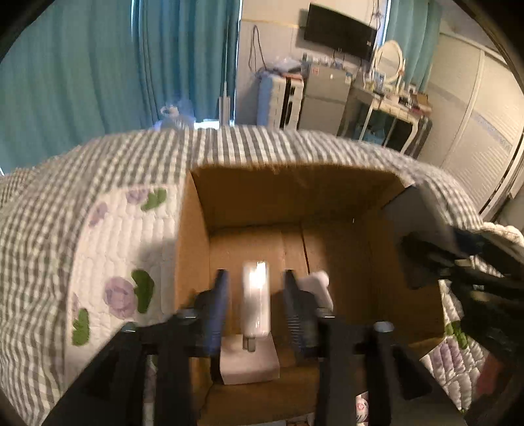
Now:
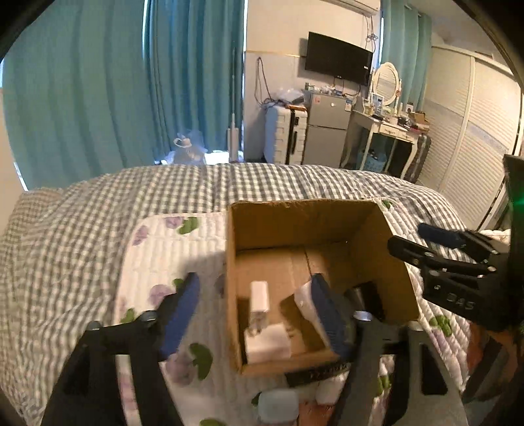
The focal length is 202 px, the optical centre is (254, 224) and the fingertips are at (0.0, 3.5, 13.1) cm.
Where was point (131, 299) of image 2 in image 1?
[83, 296]
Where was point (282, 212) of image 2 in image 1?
[268, 180]
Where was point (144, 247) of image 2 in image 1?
[101, 229]
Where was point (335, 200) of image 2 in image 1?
[339, 166]
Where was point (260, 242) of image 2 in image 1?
[242, 220]
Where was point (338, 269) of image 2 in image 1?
[342, 255]
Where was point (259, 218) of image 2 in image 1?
[238, 187]
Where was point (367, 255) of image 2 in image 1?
[379, 239]
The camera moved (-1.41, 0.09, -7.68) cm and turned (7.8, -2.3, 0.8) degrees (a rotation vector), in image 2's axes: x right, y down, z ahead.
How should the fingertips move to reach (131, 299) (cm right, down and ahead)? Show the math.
In image 1: (83, 296)
Lens distortion: too large to triangulate
Depth: about 22.7 cm
Right of the camera: about -16.9 cm
Down from the camera: about 10.3 cm
From the fingertips = (right, down, depth) - fingertips = (-16.9, 10.3, 22.7) - (0.0, 3.5, 13.1) = (-16.9, 6.8, 9.6) cm
If I closed now, would that point be between the fingertips? no
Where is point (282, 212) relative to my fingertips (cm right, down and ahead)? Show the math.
In image 1: (268, 180)
Lens distortion: small
With the camera's turn undone = (268, 180) rotated by (-7.8, 2.3, -0.8) degrees = (275, 208)
Parallax in x = 275 - 282 = -7 px, too small to triangulate
Depth: about 26.0 cm
Right of the camera = (x - centre x) * depth / focal length = (282 - 254) * 26.0 / 202 = 3.6 cm
Down from the camera = (y - centre y) * depth / focal length = (212 - 224) * 26.0 / 202 = -1.5 cm
From the fingertips = (right, down, depth) - fingertips = (3.6, -1.5, 26.0) - (0.0, 3.5, 13.1) = (3.6, -5.0, 12.9) cm
If I closed now, would that point be between the fingertips? no
